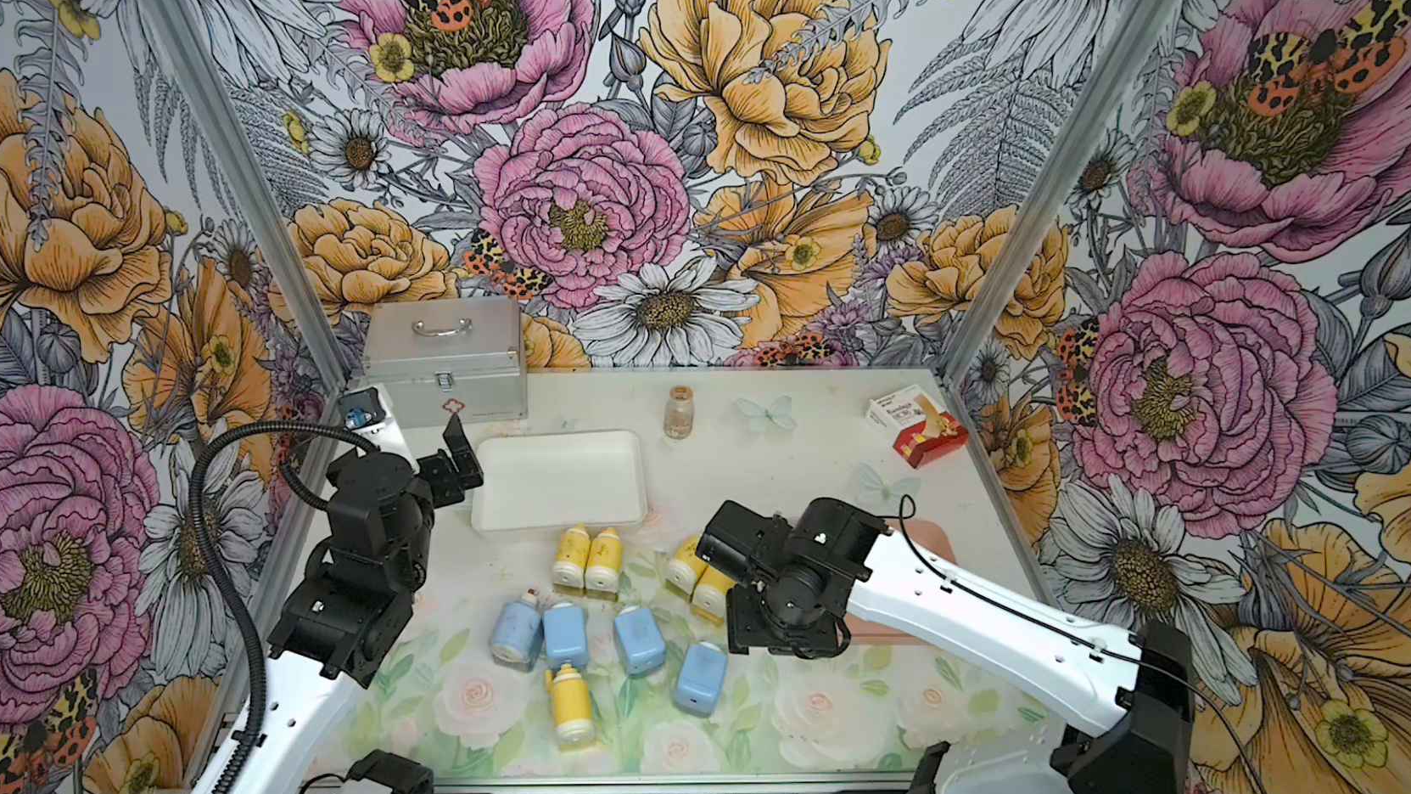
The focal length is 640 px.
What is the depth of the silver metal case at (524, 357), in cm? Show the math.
Endpoints: (519, 297), (529, 417)
Real size ~ 21.3 cm
Apparent size = sqrt((529 - 519)**2 + (417 - 297)**2) = 120 px
Depth = focal length * real size / apparent size = 640 * 21.3 / 120 = 113.6 cm
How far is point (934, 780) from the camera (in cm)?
65.8
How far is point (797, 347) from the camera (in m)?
1.246
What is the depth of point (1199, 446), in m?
0.750
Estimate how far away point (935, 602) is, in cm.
47.1
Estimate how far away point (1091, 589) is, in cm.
91.9
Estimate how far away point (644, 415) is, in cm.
116.1
